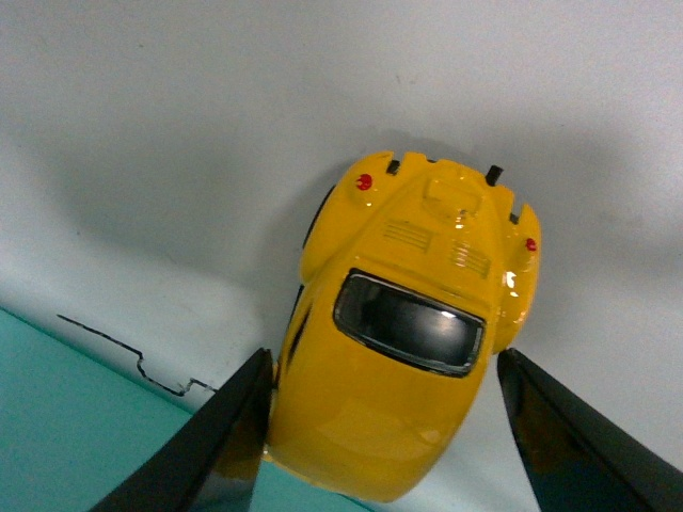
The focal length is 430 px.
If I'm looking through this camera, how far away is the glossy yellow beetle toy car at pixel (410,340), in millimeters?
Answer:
approx. 74mm
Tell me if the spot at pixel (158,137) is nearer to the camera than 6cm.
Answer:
no
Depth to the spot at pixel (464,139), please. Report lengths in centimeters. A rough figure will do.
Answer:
approx. 9cm
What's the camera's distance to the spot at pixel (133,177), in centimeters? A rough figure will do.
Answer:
approx. 11cm
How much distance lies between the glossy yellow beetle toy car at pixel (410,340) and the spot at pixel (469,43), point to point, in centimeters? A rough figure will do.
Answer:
approx. 6cm
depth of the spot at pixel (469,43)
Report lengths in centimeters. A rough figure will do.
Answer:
approx. 8cm
